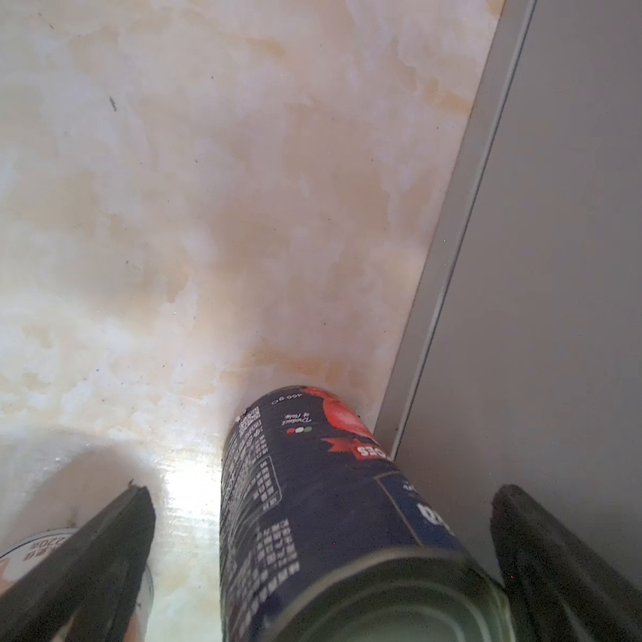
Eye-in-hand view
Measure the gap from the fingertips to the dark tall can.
The gap is 14 millimeters.
